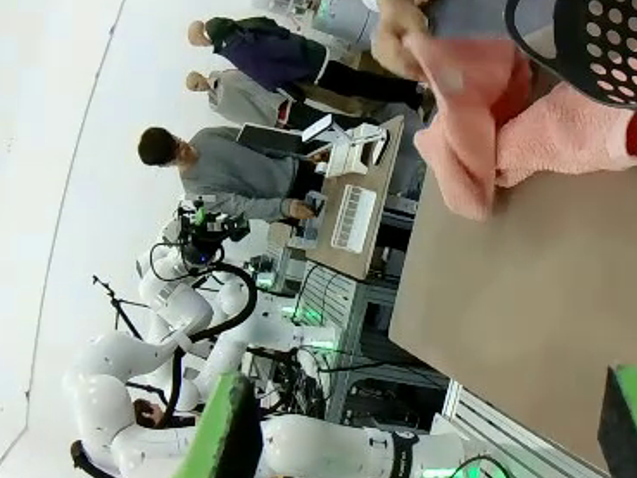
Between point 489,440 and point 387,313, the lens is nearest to point 489,440.
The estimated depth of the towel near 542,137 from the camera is 76 centimetres.
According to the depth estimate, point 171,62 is 398 centimetres from the camera.
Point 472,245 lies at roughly 102 centimetres from the camera.
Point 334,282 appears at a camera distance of 251 centimetres.
